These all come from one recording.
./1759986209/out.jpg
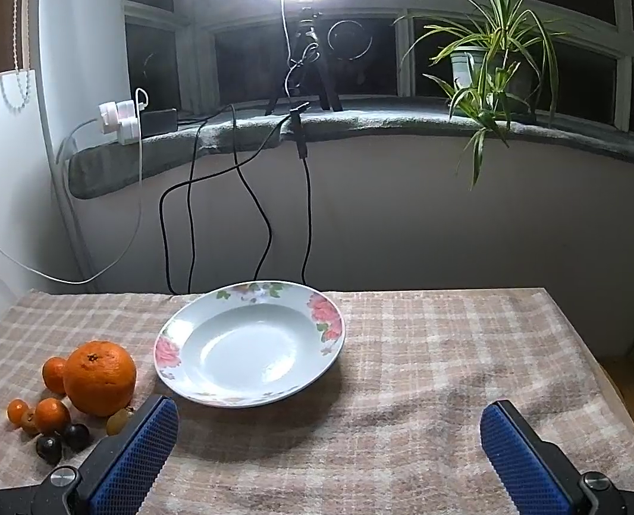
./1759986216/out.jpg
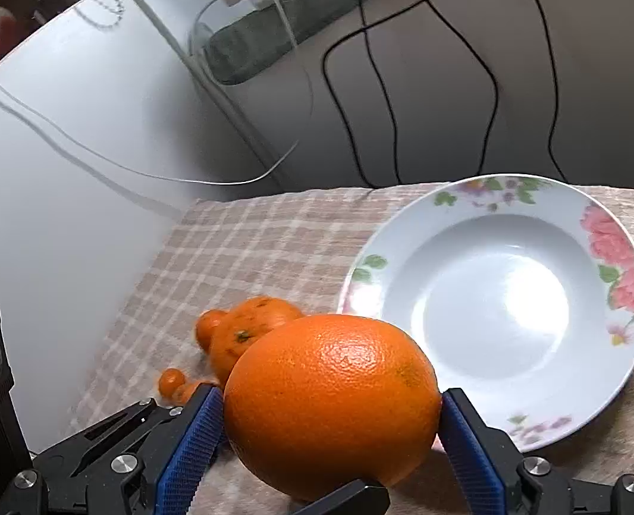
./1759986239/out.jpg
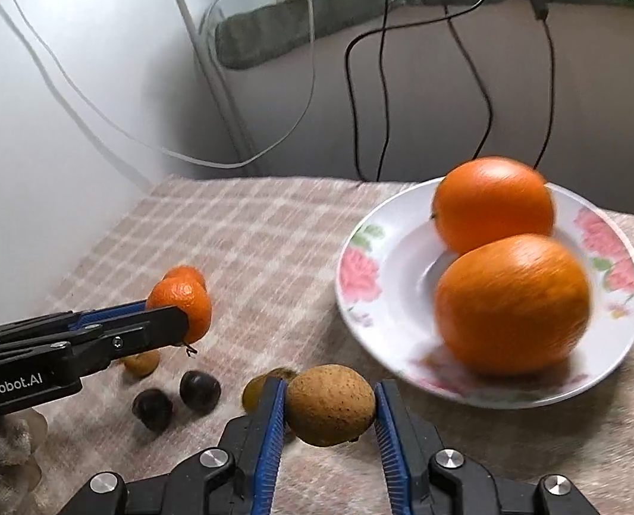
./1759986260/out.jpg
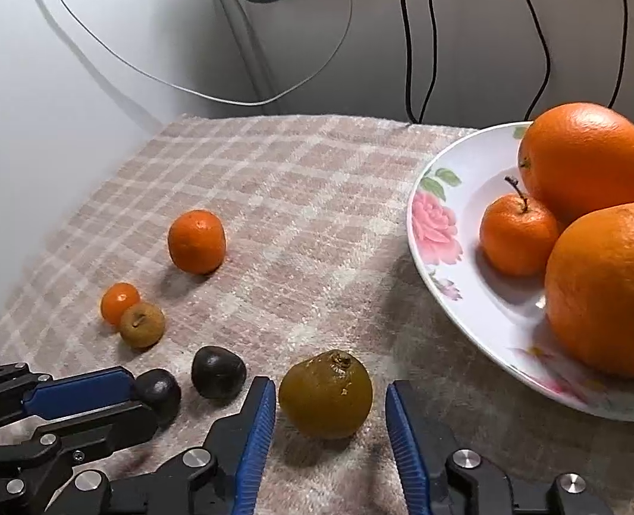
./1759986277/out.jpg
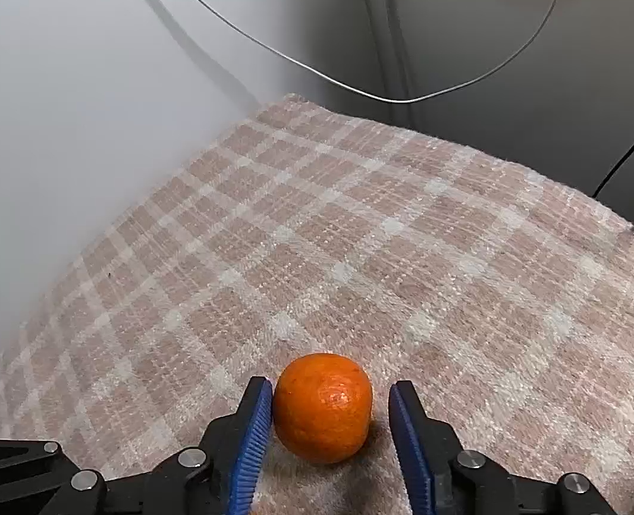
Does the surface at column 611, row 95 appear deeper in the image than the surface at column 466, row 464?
Yes
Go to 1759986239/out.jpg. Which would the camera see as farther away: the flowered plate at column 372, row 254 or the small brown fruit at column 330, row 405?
flowered plate
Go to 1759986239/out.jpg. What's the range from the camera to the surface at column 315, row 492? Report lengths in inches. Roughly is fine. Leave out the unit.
6
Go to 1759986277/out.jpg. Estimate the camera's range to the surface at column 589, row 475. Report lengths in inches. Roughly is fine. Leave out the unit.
3
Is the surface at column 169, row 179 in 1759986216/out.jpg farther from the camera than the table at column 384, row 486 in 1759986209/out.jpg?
Yes
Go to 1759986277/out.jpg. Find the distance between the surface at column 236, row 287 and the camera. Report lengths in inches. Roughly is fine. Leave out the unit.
8
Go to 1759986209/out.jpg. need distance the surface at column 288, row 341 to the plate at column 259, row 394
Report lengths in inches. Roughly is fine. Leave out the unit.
3
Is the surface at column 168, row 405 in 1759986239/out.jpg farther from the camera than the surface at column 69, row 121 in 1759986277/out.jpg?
No
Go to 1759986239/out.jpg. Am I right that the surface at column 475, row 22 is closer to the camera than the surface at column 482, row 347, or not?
No
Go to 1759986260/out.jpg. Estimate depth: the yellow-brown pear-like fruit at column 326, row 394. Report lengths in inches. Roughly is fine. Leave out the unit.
5
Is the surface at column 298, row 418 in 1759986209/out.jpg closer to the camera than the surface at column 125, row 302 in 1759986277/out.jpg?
No
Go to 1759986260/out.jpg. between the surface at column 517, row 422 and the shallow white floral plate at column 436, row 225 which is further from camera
shallow white floral plate at column 436, row 225
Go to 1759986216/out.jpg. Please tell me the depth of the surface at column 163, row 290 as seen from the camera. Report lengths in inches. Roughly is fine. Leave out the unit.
17
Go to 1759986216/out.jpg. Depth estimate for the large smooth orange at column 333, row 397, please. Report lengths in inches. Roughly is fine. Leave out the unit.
4
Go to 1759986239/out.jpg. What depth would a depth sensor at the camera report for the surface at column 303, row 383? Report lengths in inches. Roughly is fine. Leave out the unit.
4
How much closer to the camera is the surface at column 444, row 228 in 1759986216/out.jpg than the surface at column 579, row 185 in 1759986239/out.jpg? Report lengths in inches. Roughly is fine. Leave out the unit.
4
